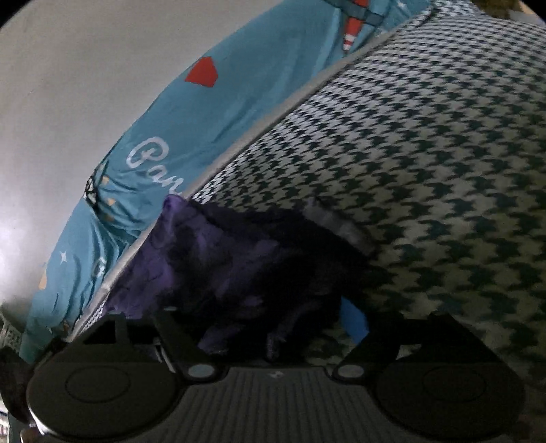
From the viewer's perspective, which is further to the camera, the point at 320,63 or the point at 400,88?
the point at 320,63

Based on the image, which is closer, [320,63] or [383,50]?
[383,50]

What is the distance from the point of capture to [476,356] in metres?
0.05

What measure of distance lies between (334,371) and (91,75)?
616 millimetres

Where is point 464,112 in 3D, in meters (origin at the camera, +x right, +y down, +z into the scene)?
(0.171, -0.111, 0.163)

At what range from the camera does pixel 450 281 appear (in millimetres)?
119

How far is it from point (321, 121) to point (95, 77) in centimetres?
47.7

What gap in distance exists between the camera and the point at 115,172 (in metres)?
0.41

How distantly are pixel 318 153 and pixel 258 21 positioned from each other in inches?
12.51

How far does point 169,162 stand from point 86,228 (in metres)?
0.25

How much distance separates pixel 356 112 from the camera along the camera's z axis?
0.26 metres

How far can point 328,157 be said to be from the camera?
0.25 metres

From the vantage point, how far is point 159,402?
0.135ft

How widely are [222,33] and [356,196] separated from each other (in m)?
0.45

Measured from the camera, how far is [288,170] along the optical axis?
278mm

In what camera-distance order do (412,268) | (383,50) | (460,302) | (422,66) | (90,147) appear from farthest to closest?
(90,147) > (383,50) > (422,66) > (412,268) > (460,302)

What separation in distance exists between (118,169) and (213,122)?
0.676 ft

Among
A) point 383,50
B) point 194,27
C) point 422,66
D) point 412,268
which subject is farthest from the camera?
point 194,27

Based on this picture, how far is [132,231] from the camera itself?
0.45m

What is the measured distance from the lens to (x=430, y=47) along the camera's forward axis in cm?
24.0

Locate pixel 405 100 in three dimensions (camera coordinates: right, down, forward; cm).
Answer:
(14.1, -14.6, 22.1)

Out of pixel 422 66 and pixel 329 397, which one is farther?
pixel 422 66

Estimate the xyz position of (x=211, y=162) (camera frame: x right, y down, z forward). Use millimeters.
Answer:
(-111, -125, 421)
